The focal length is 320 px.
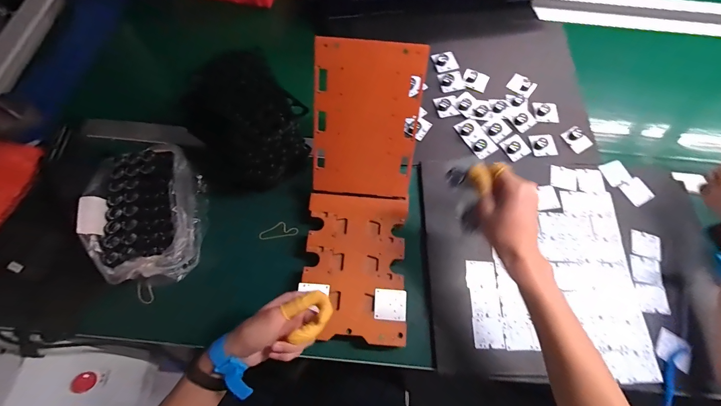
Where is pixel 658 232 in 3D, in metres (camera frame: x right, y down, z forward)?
(0.533, 0.052, 0.569)

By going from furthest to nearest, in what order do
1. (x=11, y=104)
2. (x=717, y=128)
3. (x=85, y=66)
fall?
1. (x=717, y=128)
2. (x=85, y=66)
3. (x=11, y=104)

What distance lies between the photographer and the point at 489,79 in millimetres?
673

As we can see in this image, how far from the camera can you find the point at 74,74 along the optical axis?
0.725 metres

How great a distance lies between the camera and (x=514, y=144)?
615mm

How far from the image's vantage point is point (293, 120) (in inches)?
20.07

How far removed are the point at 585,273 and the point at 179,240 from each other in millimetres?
660

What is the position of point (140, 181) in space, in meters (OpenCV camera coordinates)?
(-0.351, -0.034, 0.508)

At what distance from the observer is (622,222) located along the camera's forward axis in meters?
0.579

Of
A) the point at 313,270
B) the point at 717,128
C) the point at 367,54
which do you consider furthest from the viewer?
the point at 717,128

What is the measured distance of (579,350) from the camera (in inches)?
13.74

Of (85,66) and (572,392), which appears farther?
(85,66)

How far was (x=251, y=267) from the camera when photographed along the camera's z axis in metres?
0.613

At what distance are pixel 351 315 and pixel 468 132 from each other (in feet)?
1.348

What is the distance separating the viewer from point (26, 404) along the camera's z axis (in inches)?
18.47

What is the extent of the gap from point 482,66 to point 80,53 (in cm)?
92.7

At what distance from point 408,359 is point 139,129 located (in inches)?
25.24

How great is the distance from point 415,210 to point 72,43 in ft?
2.859

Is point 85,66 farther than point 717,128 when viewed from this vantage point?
No

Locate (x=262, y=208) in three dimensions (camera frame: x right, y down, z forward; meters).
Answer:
(-0.182, 0.011, 0.591)

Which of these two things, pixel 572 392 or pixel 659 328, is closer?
pixel 572 392

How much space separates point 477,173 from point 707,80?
53.81 inches

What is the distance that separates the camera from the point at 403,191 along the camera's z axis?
540mm
